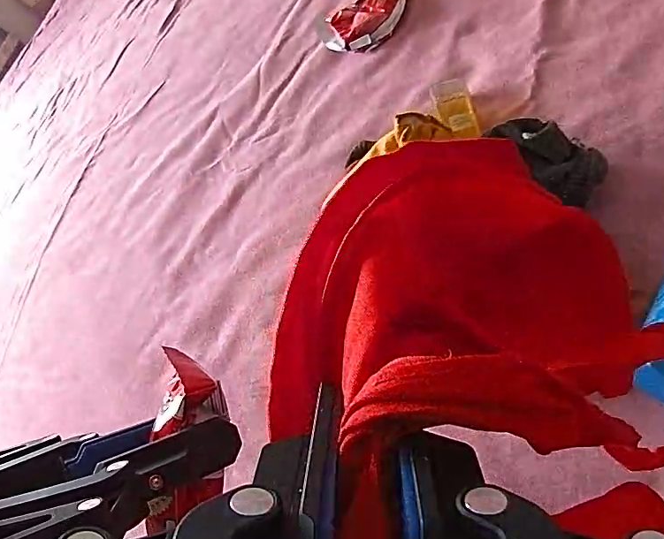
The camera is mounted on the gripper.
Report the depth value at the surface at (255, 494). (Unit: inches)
3.1
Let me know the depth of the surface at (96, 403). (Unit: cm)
50.1
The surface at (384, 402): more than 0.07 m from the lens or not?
yes
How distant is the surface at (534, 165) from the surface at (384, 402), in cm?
25.6
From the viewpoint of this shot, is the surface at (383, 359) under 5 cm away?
no
